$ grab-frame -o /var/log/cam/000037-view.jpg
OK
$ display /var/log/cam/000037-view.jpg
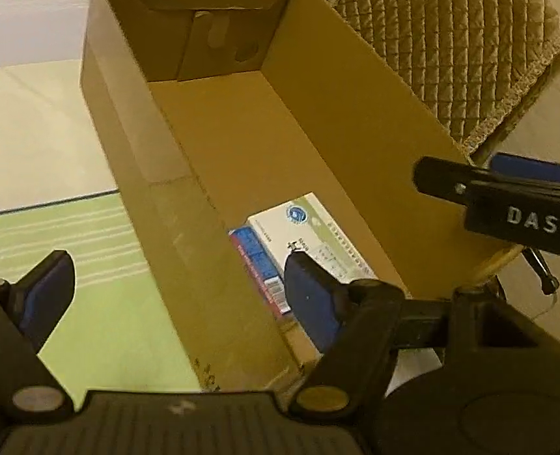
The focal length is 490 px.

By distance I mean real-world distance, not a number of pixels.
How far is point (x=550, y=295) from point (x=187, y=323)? 733 mm
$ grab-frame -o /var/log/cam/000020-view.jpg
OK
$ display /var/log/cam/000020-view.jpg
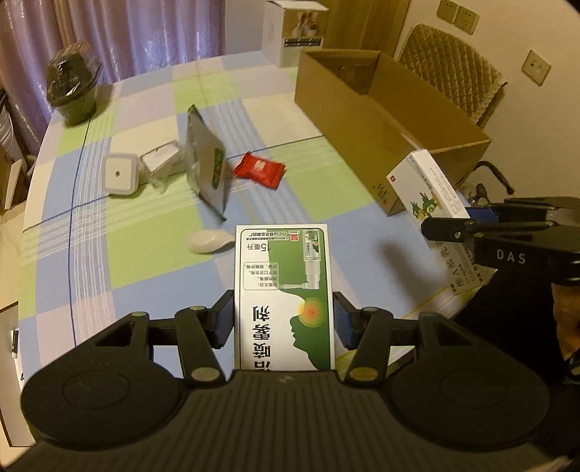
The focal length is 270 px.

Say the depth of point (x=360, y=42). 818 mm
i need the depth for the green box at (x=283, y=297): 144 mm
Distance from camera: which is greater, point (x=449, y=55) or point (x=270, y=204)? point (x=449, y=55)
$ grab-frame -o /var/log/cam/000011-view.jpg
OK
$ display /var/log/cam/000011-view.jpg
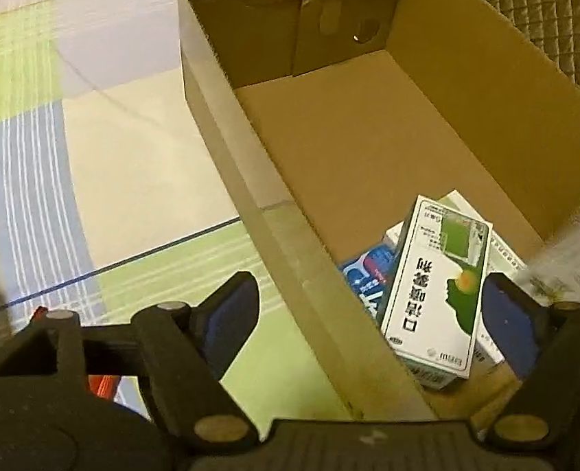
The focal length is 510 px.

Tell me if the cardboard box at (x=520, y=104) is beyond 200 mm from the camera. yes
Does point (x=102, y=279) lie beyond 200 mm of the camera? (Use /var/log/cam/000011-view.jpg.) yes
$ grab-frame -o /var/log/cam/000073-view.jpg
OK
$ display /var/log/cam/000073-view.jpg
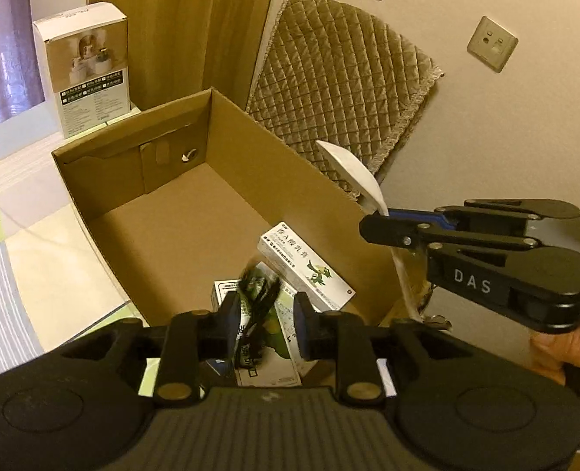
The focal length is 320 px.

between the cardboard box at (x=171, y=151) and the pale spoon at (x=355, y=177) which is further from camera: the cardboard box
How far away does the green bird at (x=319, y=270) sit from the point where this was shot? 377 mm
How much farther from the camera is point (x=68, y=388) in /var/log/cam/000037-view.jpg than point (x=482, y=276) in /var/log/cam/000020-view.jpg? 111 mm
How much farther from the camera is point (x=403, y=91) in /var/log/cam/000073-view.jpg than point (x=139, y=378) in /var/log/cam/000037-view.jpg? 279 mm
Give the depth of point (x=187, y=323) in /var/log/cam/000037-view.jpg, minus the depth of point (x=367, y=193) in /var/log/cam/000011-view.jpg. -94 mm
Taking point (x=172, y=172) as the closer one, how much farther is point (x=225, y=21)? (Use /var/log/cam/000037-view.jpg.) 168 mm
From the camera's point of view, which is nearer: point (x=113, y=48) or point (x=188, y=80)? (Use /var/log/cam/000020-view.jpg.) point (x=188, y=80)
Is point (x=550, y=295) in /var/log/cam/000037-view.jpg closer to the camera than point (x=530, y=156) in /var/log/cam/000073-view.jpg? no
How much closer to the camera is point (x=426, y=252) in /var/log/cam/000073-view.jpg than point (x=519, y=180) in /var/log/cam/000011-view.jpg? 230 mm
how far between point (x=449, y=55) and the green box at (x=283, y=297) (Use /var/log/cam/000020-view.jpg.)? 991 mm
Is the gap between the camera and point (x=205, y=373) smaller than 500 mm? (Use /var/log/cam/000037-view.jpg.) yes
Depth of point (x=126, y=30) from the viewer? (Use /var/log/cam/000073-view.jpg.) 368 mm
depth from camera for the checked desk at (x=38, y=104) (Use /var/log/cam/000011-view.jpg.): 420 mm
